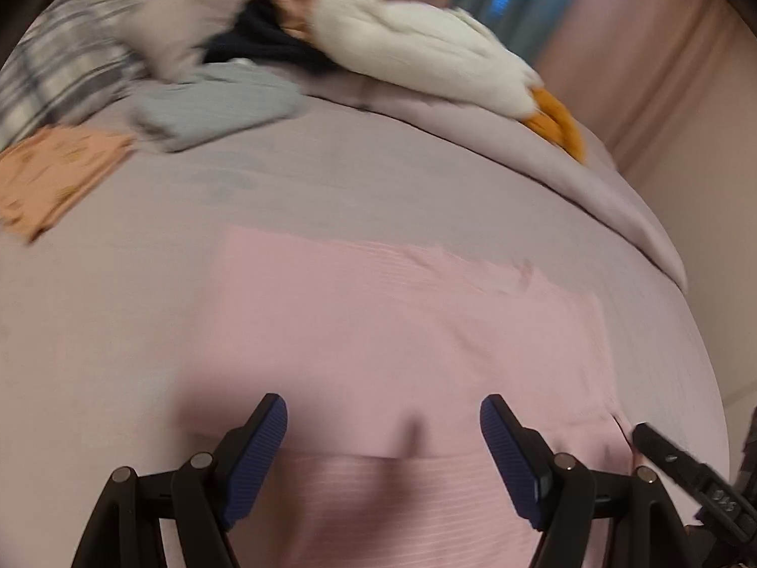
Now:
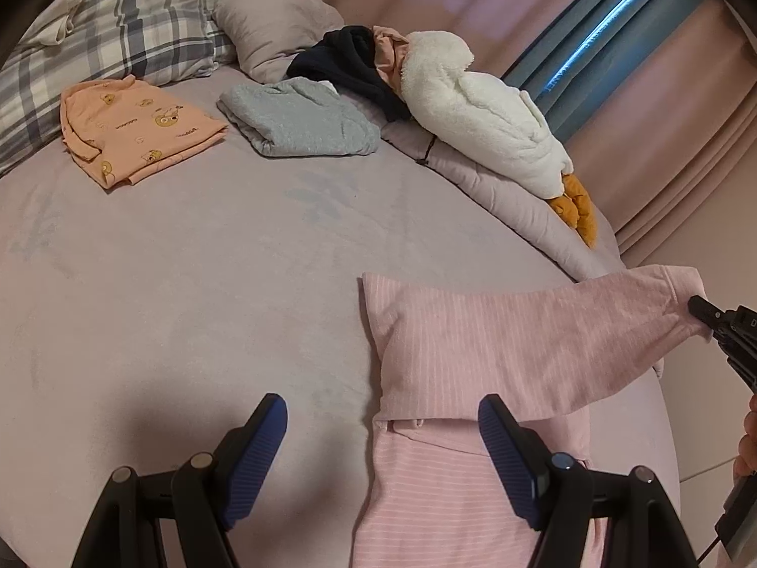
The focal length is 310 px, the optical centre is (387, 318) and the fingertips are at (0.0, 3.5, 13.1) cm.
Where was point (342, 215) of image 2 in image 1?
[255, 184]
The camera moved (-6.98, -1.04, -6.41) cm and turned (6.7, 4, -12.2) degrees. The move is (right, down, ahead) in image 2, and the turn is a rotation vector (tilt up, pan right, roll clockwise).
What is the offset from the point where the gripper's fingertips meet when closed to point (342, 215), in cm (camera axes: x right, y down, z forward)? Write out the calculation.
In image 1: (255, 184)
Lens distortion: too large to triangulate
Estimated depth ≈ 33.9 cm
Right of the camera ≈ -5.2 cm
Down from the camera ≈ -11.9 cm
Offset = (right, down, depth) - fingertips = (-5.2, -11.9, 33.9) - (0.0, 3.5, 13.1) = (-5.2, -15.4, 20.8) cm
Between the fingers? no
